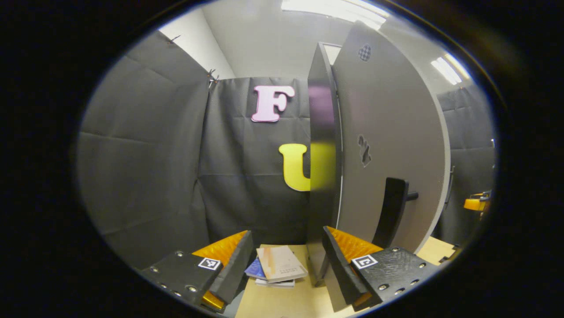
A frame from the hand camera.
**Question:** Measure how much further back the point at (253, 62) is relative to the point at (216, 215). (Unit: mm)
**Answer:** approx. 1016 millimetres

**Question:** Measure how much further back the point at (298, 201) is relative to the point at (335, 92). (Unit: mm)
**Answer:** approx. 539 millimetres

**Question:** Length of the straight line joining the point at (216, 215) and the point at (298, 201) in mm?
**Answer:** approx. 593 millimetres

**Question:** What's the range from the camera to the point at (306, 215) in mm?
**Answer:** approx. 861 millimetres

**Question:** Distance between the point at (253, 62) and the point at (306, 215) please
(Unit: mm)
**Answer:** approx. 2707 millimetres

**Question:** Camera-to-point at (239, 122) range in mm?
**Answer:** approx. 903 millimetres

**Question:** Give me the depth of the point at (273, 217). (Unit: mm)
**Answer:** approx. 880 millimetres

